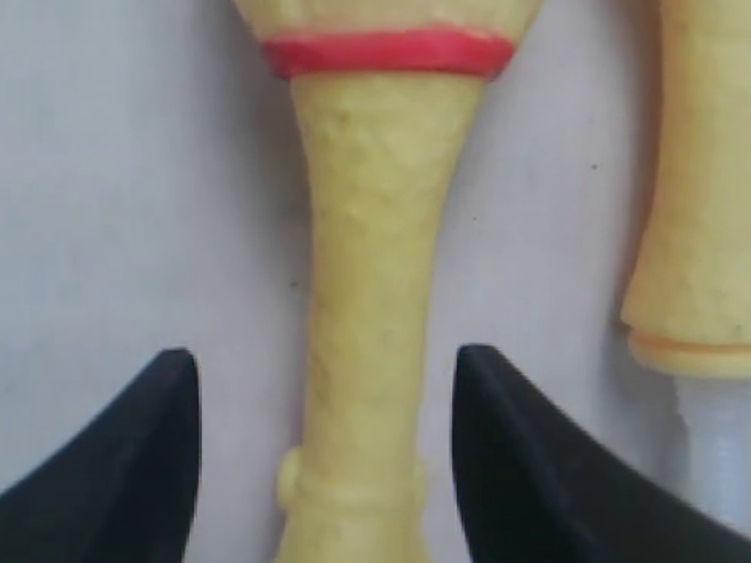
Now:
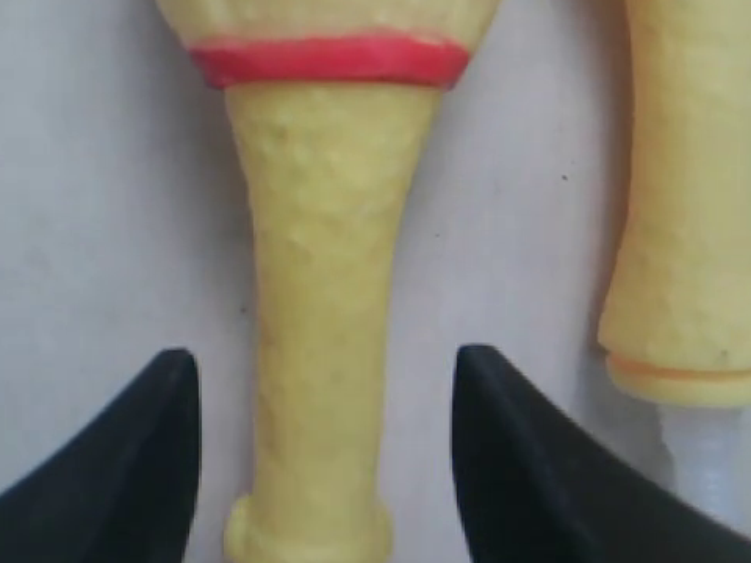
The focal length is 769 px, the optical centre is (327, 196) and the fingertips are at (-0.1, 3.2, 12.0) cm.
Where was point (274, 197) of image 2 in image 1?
[334, 176]
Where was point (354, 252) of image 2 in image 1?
[404, 226]
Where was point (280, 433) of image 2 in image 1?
[332, 387]
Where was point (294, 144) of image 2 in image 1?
[356, 127]
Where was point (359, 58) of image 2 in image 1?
[418, 49]
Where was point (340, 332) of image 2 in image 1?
[389, 297]
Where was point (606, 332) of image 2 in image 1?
[629, 309]
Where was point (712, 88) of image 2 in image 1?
[738, 82]
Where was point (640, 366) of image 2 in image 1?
[660, 341]
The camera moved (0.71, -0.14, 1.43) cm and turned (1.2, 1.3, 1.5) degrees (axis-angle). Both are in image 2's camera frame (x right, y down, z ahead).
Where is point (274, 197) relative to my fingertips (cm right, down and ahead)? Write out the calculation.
Same point in image 1: (334, 176)
Lens distortion: small
Without the rotation = (334, 176) rotated by (-1.2, -1.3, -1.5) degrees = (316, 192)
Disparity in x = 316 - 274 = 42 px
Pixels from centre = 316 - 327 = -11 px
Depth = (focal length × move right - pixels from centre × move ahead) / disparity = (769 × 0.71 - (-11) × 1.43) / 42 = (545.99 - (-15.73)) / 42 = 561.72 / 42 = 13.4 cm
Right of the camera = (x - centre x) × depth / focal length = (274 - 327) × 13.4 / 769 = -0.9 cm
Down from the camera = (y - centre y) × depth / focal length = (197 - 196) × 13.4 / 769 = 0.0 cm
From the fingertips = (right, down, depth) - fingertips = (-0.9, 0.0, 13.4) - (-0.1, 3.2, 12.0) = (-0.8, -3.2, 1.4) cm
Between the fingers? no
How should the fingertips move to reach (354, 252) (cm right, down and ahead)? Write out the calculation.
Same point in image 1: (404, 226)
Lens distortion: small
Without the rotation = (404, 226) rotated by (-1.2, -1.3, -1.5) degrees = (387, 240)
Disparity in x = 387 - 354 = 33 px
Pixels from centre = 387 - 327 = 60 px
Depth = (focal length × move right - pixels from centre × move ahead) / disparity = (769 × 0.71 - 60 × 1.43) / 33 = (545.99 - 85.8) / 33 = 460.19 / 33 = 13.9 cm
Right of the camera = (x - centre x) × depth / focal length = (354 - 327) × 13.9 / 769 = 0.5 cm
Down from the camera = (y - centre y) × depth / focal length = (252 - 196) × 13.9 / 769 = 1.0 cm
From the fingertips = (right, down, depth) - fingertips = (0.5, 1.0, 13.9) - (-0.1, 3.2, 12.0) = (0.6, -2.2, 1.9) cm
Between the fingers? no
